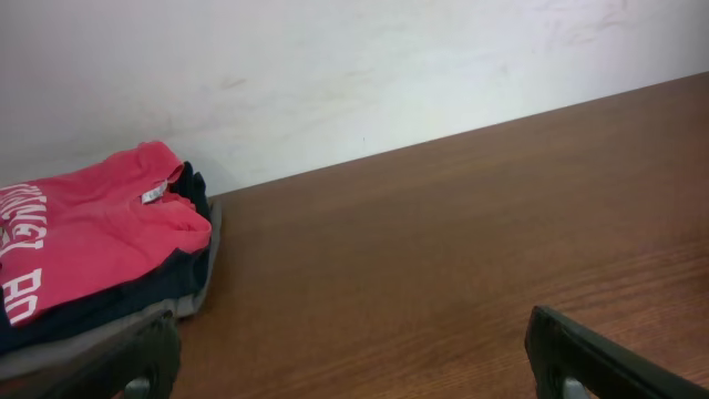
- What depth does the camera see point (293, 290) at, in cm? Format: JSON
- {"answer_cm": 37.4}
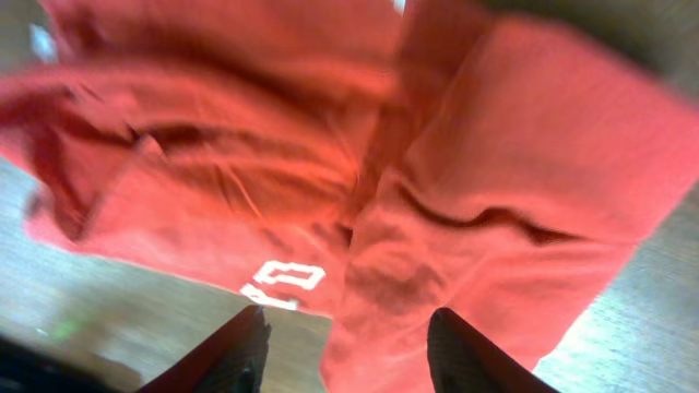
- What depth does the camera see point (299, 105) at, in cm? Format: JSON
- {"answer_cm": 19.1}
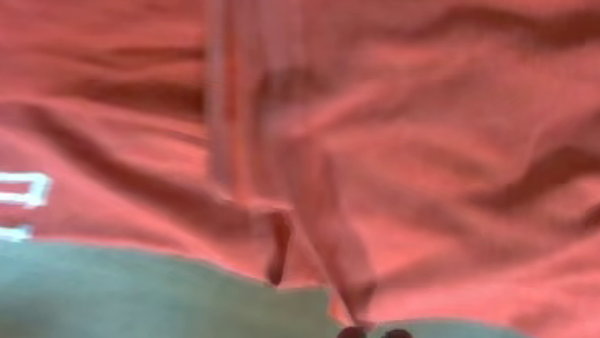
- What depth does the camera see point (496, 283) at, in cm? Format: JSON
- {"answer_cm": 19.5}
